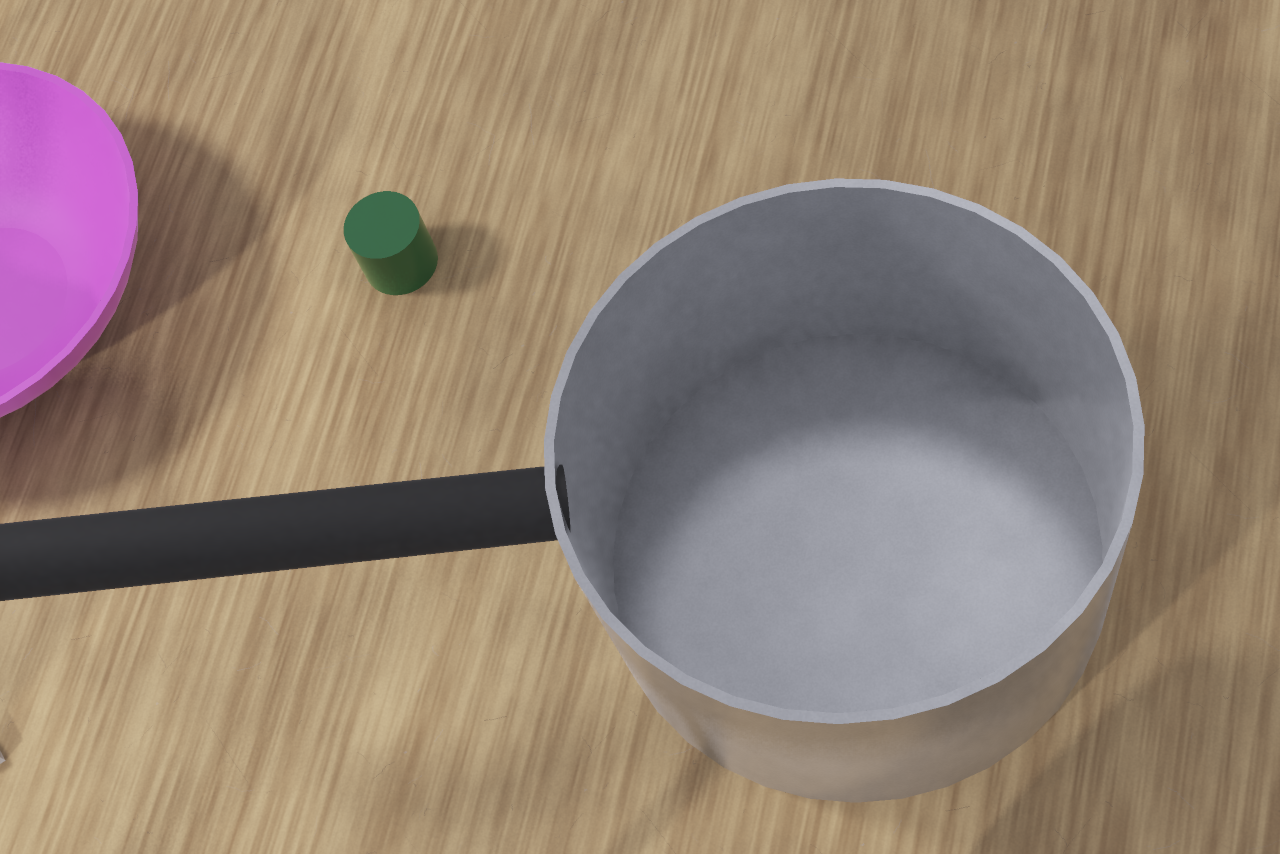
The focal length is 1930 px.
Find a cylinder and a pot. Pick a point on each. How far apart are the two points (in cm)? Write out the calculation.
Cylinder: pixel (391, 243), depth ≈ 68.0 cm
Pot: pixel (775, 489), depth ≈ 64.3 cm
Gap across the image ≈ 15.8 cm
Depth gap = 68.0 − 64.3 = 3.7 cm
Distance = √(gap across the image² + depth gap²) = √(15.8² + 3.7²) = 16.2 cm
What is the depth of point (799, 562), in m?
0.63
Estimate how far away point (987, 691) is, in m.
0.52
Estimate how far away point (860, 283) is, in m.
0.63
